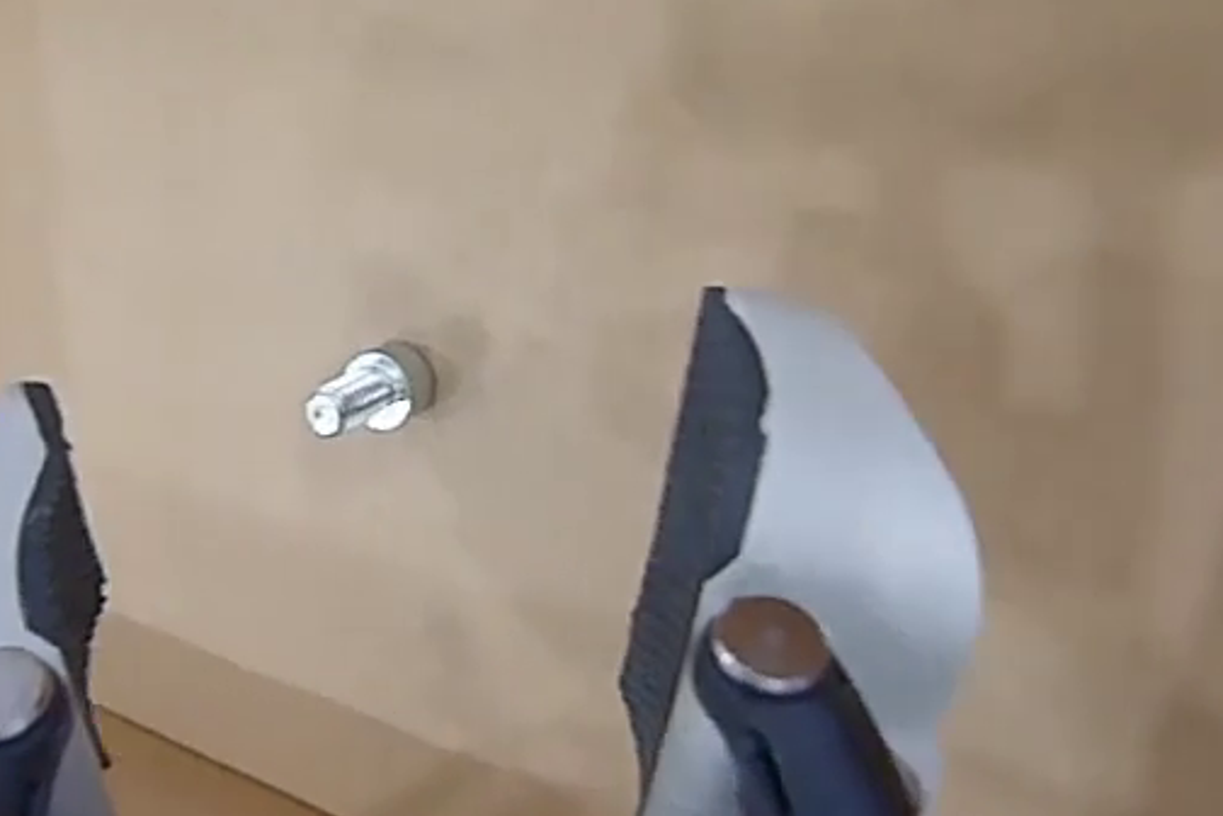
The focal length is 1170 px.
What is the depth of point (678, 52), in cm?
14.6
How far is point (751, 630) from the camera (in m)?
0.087
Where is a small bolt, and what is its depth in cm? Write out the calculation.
Position in the image: (370, 397)
Opposite edges: (308, 426), (434, 363)
Size in the image = √((434 − 308)² + (426 − 363)²) = 141 px
Real size ≈ 2.1 cm
Depth = focal length × real size / size in the image = 1170 × 2.1 / 141 = 17.4 cm
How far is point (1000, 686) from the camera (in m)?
0.148
